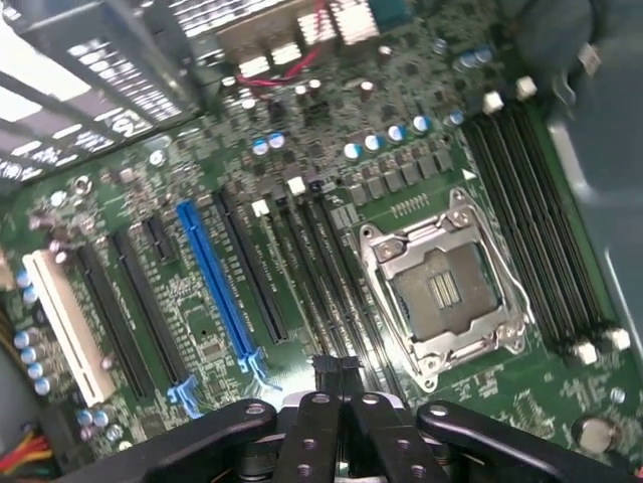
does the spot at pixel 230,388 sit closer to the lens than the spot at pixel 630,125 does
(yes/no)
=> No.
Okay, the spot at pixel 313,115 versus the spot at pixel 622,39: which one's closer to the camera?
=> The spot at pixel 622,39, by the look of it.
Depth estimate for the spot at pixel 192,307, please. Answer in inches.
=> About 8.7 in.
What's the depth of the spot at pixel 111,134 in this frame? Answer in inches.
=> It's 7.8 in away.
